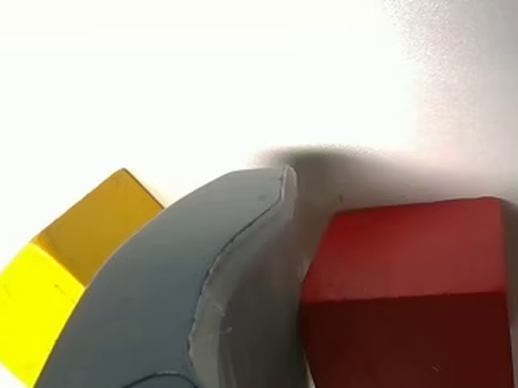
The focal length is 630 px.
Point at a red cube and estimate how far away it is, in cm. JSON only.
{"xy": [408, 305], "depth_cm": 11.5}
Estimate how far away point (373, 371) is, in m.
0.12
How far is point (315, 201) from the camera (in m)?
0.16
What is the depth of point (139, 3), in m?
0.14
